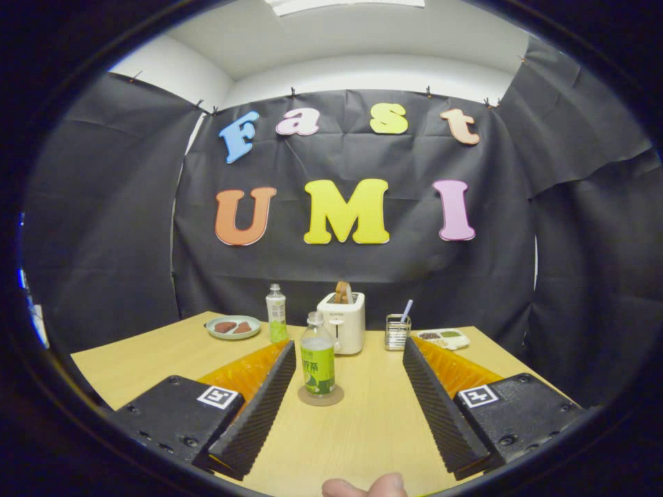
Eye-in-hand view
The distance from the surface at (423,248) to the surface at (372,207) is 27.1 cm.
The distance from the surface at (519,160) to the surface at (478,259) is 62.8 cm.
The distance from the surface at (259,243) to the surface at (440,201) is 77.6 cm.
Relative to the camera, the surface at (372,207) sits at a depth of 84.8 cm.
